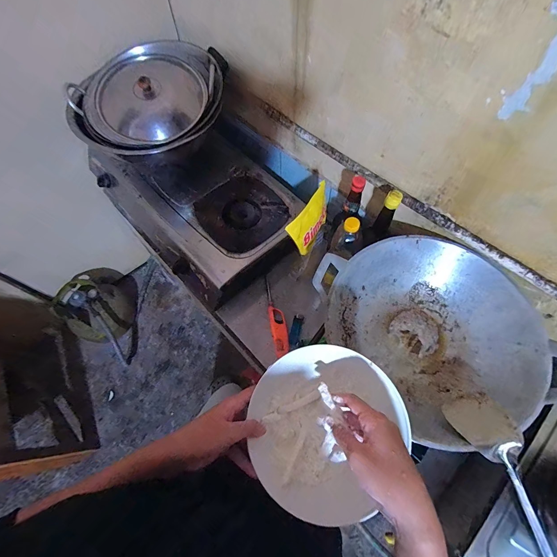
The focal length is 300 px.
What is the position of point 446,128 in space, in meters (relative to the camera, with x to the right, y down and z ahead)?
(0.300, -0.268, 0.528)

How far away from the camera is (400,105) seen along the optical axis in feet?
1.870

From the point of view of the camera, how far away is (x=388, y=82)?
1.845 feet

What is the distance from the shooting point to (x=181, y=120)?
0.835 meters

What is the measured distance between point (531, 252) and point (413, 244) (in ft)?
0.662

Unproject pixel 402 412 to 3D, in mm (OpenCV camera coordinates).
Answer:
(148, 159, 348)

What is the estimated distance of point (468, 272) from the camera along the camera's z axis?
622mm

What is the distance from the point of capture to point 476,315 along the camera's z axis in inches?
24.24

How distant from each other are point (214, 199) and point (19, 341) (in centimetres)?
116.7

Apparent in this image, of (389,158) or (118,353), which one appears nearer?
(389,158)

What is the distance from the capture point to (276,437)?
15.06 inches

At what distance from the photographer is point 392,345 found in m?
0.623

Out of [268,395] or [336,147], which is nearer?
[268,395]

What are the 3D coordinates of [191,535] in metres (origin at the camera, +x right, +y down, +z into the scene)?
(-0.108, 0.321, 0.366)

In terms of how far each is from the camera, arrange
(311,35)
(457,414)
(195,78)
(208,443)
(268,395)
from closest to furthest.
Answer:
(208,443) → (268,395) → (457,414) → (311,35) → (195,78)

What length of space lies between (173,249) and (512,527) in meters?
0.901

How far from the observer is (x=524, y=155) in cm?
45.5

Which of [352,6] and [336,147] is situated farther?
[336,147]

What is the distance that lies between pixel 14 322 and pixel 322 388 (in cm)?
149.2

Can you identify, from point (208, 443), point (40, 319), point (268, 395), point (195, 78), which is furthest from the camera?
point (40, 319)

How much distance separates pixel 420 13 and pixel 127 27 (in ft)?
3.231

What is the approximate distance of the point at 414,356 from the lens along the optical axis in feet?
2.015

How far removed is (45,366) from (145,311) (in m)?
0.478
